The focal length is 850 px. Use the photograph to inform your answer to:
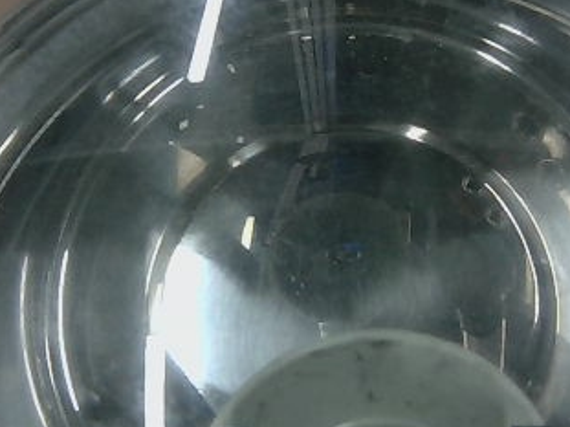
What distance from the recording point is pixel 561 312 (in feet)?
0.909

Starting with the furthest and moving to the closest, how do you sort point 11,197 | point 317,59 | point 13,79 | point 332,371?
point 317,59 > point 11,197 > point 13,79 > point 332,371

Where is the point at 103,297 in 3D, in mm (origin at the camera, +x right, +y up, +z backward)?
(-57, -26, -273)

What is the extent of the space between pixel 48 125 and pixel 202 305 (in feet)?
0.333

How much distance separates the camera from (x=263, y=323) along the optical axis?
0.957 ft

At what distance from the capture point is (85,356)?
27.0 cm

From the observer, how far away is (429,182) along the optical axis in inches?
11.05

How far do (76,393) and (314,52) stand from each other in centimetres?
12.6

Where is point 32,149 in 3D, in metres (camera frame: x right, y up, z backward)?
(-0.061, 0.016, -0.209)

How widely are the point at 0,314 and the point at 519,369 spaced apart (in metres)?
0.165

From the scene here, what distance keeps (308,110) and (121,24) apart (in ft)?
0.289

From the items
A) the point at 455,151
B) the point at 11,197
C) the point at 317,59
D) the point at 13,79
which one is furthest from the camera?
the point at 455,151

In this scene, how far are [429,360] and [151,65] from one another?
0.108 metres

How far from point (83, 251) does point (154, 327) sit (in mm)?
40

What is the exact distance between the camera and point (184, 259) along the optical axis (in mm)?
285

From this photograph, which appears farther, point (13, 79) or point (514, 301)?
point (514, 301)

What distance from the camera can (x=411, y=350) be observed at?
6.28 inches

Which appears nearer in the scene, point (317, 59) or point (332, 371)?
point (332, 371)

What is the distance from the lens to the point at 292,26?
23.6cm

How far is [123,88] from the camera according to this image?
0.222 m

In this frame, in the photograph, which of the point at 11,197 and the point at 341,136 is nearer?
the point at 11,197

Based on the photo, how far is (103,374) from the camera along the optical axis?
275 millimetres

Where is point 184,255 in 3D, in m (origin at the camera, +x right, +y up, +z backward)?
(-0.033, -0.014, -0.285)
